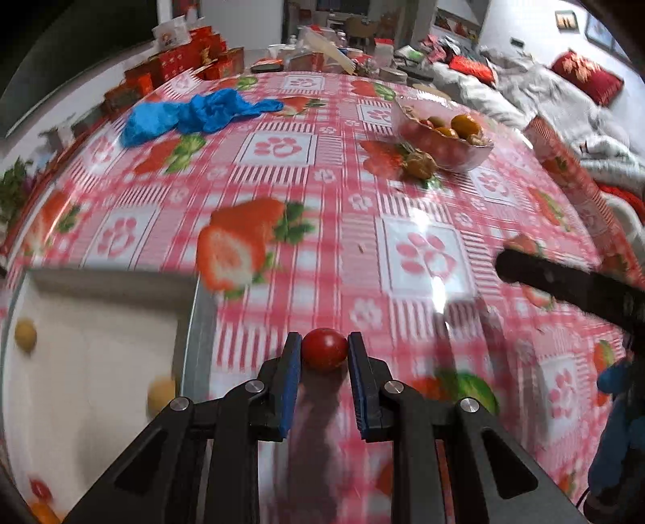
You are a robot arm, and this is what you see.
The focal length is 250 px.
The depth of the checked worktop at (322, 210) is 18.3 centimetres.
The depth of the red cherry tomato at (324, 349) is 11.5 centimetres.
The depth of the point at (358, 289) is 15.3 centimetres.
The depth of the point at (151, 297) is 12.1 centimetres.
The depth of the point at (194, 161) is 20.8 centimetres.
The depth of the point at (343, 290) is 15.2 centimetres.
